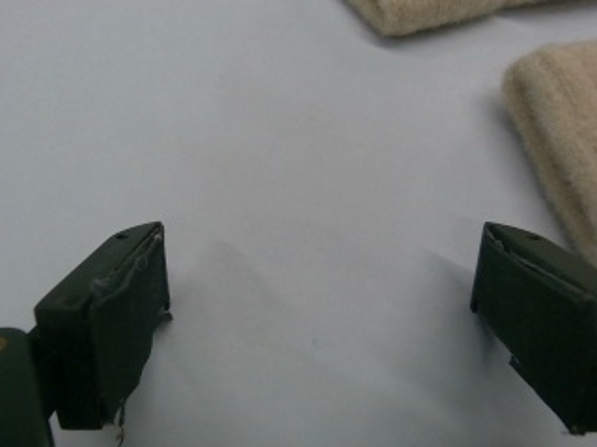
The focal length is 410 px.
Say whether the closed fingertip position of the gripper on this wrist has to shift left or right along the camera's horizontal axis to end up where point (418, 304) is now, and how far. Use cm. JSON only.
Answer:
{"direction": "right", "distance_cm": 2.6}

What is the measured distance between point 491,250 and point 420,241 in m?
0.031

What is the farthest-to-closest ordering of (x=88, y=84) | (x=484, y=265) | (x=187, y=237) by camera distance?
(x=88, y=84), (x=187, y=237), (x=484, y=265)

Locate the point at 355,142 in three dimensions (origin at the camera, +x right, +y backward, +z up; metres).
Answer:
(0.018, -0.131, 0.026)

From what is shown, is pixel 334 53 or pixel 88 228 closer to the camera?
pixel 88 228

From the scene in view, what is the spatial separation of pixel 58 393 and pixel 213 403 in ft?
0.132

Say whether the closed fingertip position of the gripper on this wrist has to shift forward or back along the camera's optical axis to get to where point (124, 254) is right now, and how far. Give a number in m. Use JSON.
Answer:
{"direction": "back", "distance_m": 0.039}

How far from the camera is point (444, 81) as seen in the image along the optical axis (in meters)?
0.146

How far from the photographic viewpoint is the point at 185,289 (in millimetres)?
106

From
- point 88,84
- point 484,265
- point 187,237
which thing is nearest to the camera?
point 484,265

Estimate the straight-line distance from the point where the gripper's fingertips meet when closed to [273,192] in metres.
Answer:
0.022

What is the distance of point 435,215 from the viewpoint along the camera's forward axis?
120 millimetres

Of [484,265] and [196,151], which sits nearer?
[484,265]

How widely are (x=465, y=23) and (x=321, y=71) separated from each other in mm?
64

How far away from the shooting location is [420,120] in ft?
0.448

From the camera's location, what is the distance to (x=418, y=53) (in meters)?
0.152

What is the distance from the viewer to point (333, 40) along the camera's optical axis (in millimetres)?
154

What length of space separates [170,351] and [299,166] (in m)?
0.065

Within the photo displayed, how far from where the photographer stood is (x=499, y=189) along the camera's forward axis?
0.125 meters

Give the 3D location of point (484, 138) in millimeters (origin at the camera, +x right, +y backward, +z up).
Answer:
(61, -134, 28)

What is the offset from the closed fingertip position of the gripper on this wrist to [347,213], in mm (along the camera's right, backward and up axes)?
(9, -6, 9)

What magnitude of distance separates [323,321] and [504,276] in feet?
0.144

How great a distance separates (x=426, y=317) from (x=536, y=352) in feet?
0.112

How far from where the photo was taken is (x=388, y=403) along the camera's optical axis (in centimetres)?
9.6

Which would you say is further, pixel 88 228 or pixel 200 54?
pixel 200 54

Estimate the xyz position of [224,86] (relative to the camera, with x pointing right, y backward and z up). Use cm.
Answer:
(-2.6, -14.2, 4.8)

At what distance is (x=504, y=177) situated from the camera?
127mm
